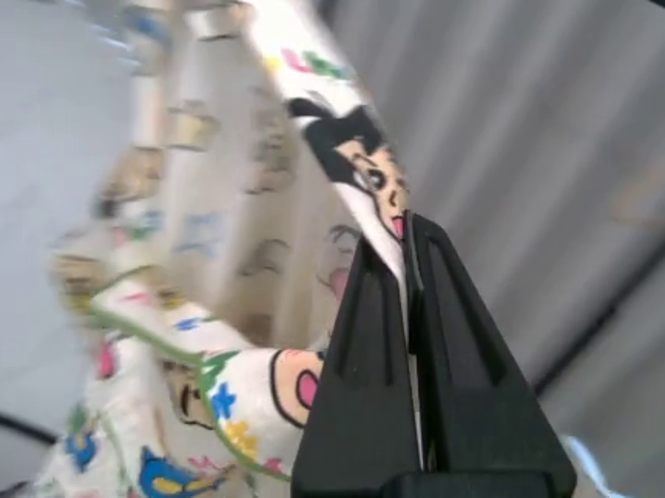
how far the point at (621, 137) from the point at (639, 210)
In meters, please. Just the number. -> 0.19
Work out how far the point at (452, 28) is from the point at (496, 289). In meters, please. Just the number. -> 0.78
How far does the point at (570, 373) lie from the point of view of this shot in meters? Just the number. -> 1.42
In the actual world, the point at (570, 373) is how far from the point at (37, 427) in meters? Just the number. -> 1.35
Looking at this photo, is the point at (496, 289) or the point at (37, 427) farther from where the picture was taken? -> point at (496, 289)
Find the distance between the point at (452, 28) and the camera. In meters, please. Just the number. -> 1.40
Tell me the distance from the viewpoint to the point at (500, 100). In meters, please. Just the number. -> 1.37
